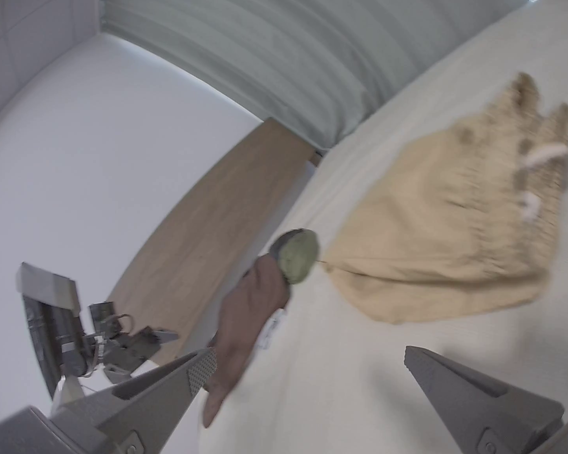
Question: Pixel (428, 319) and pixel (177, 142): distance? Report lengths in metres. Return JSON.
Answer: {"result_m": 1.36}

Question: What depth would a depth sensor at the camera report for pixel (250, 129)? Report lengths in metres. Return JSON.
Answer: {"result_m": 1.33}

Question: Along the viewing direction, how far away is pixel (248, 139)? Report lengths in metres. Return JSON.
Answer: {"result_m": 1.21}

